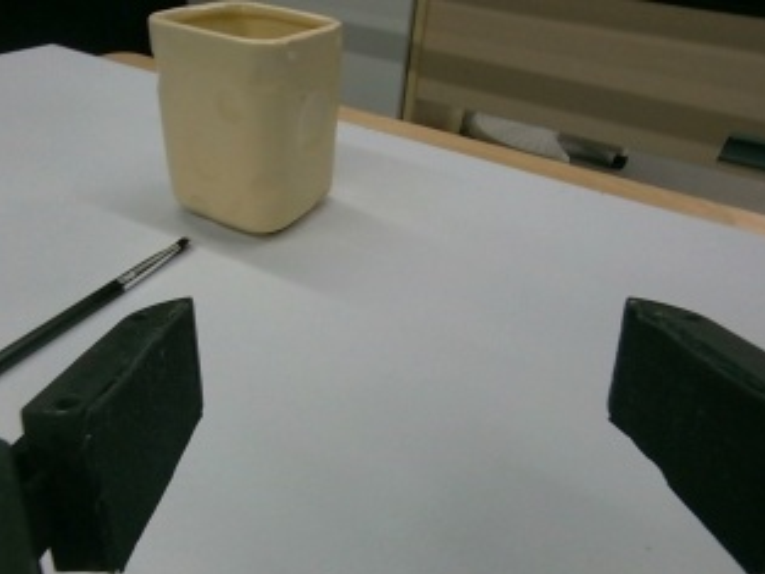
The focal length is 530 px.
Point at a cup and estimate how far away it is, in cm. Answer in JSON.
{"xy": [245, 54], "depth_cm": 24.4}
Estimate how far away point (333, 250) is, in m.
0.306
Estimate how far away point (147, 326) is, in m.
0.083
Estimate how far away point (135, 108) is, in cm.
46.3
